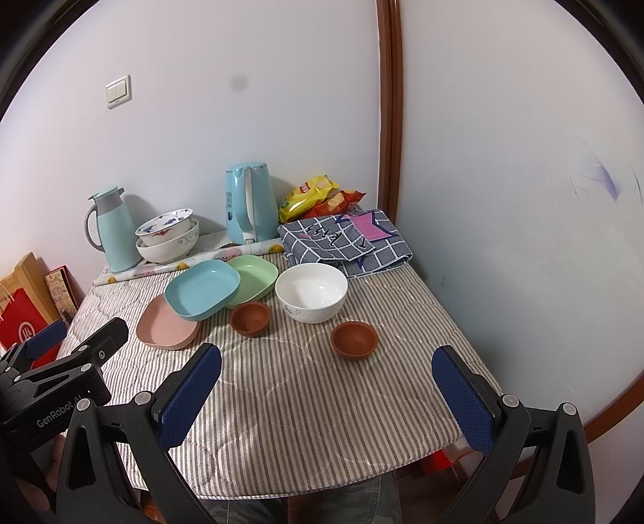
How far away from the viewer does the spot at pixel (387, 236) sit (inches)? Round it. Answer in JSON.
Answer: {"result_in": 22}
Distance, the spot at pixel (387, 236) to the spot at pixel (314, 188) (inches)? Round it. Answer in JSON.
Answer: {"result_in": 9}
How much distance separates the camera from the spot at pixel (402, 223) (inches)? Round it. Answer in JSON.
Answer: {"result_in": 31}
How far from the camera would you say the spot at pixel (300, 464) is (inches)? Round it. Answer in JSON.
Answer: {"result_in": 9}
